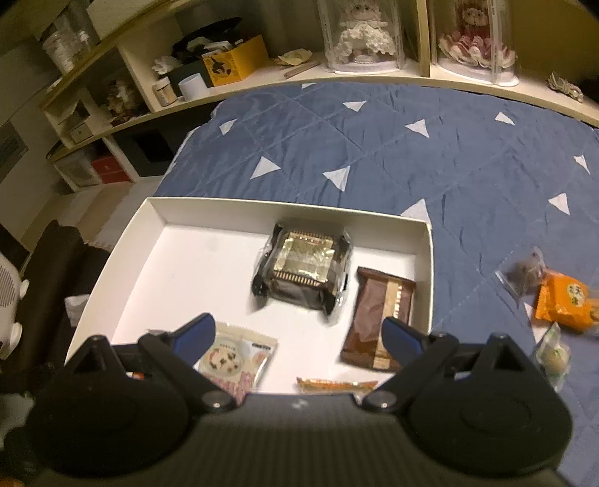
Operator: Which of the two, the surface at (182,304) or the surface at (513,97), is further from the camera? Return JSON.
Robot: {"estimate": "surface at (513,97)"}
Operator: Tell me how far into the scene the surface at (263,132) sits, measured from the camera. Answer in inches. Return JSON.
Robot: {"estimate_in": 15.5}
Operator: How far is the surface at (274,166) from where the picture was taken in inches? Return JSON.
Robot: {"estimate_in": 13.7}
